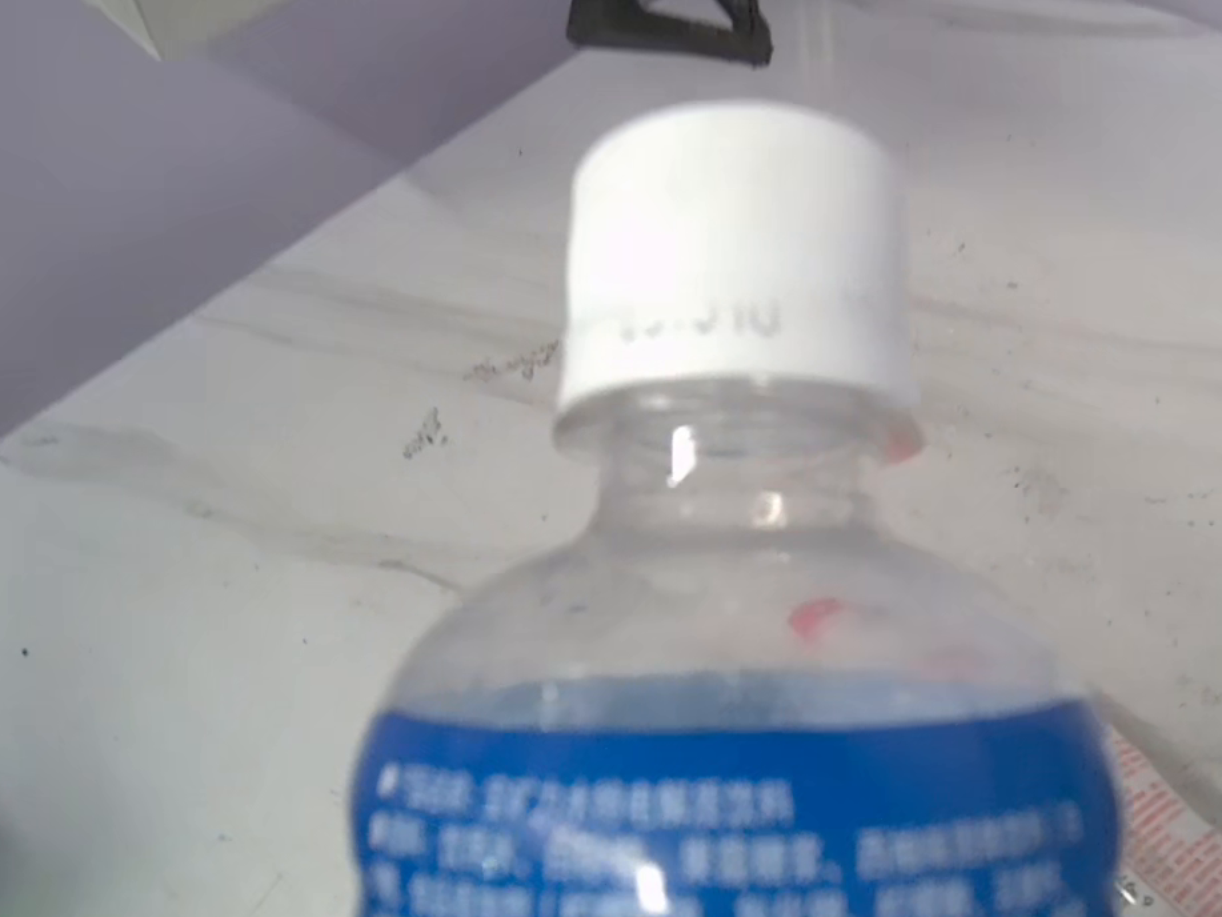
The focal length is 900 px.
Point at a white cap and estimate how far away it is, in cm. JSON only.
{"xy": [738, 208], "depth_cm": 7.0}
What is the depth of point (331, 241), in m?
0.502
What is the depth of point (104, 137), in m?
0.458
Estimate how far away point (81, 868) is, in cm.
33.0
